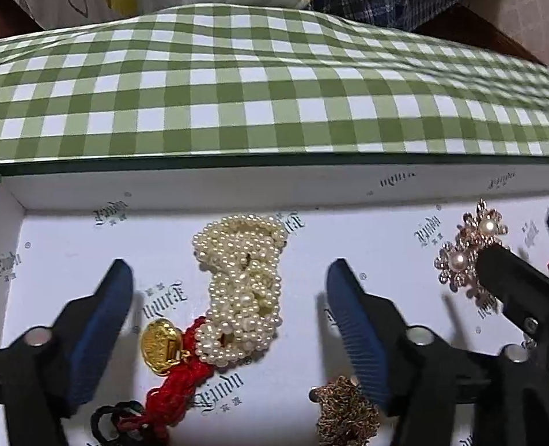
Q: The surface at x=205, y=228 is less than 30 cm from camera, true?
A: yes
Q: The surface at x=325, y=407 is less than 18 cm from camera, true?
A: yes
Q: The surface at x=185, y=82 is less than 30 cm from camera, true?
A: yes
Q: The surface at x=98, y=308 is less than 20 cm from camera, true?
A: yes
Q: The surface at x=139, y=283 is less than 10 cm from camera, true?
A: no
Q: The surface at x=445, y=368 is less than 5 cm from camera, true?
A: no
